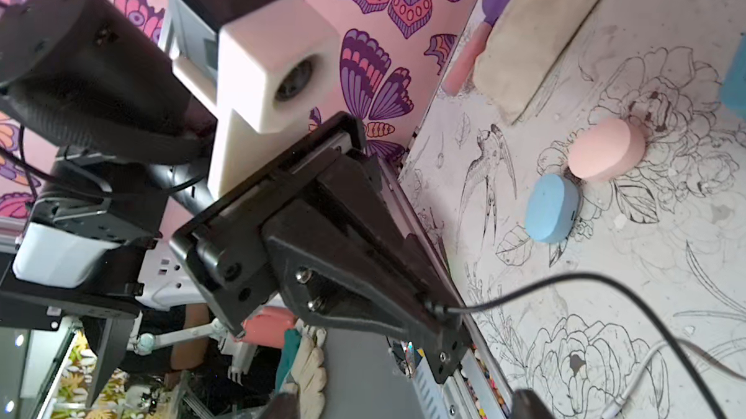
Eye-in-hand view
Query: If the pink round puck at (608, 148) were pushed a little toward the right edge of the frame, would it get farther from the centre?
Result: yes
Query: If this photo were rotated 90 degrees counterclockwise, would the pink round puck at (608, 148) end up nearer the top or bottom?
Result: top
